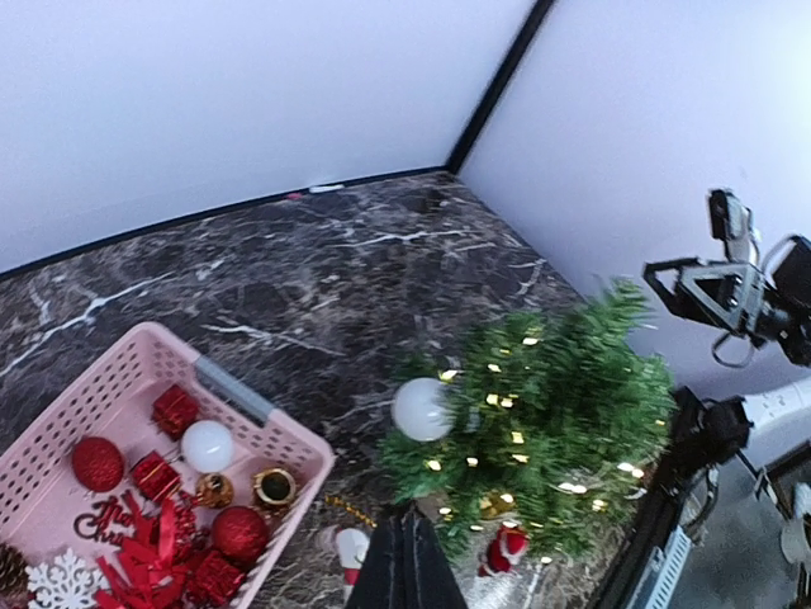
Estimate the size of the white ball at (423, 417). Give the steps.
Real size ~ 4.7 cm
Edge pixels: (414, 380), (429, 441)
Size in pixels = sqrt((429 - 414)**2 + (441 - 380)**2) = 63 px
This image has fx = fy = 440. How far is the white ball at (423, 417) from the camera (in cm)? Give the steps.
Depth = focal length * real size / size in pixels = 440 * 4.7 / 63 = 32.8 cm
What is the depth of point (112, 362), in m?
0.315
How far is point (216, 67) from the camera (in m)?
0.438
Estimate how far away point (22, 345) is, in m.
0.346
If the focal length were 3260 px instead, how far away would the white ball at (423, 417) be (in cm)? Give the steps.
Depth = focal length * real size / size in pixels = 3260 * 4.7 / 63 = 243.2 cm
